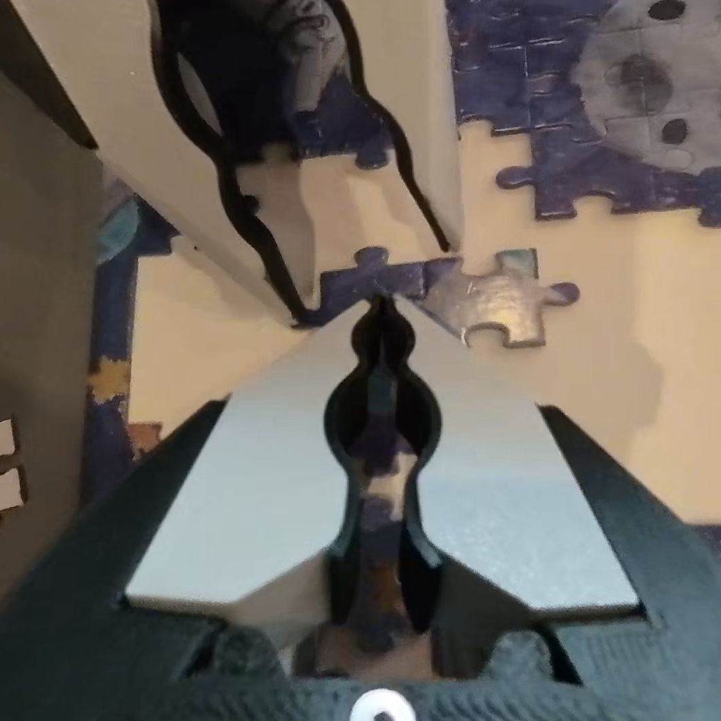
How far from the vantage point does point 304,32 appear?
0.176m

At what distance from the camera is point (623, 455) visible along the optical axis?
0.136m

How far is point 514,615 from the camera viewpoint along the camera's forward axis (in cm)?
6.4

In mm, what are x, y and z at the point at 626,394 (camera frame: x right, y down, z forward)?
(70, 9, 138)

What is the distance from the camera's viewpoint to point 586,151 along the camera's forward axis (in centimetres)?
14.9

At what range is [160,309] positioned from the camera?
17.5 centimetres

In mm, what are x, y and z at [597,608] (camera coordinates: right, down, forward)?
(28, 29, 63)

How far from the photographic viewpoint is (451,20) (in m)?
0.164

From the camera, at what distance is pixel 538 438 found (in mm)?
86

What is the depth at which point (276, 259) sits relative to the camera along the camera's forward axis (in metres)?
0.146

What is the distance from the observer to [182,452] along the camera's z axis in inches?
3.39

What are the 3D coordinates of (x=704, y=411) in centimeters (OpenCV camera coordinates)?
(8.7, 1.3, 13.3)
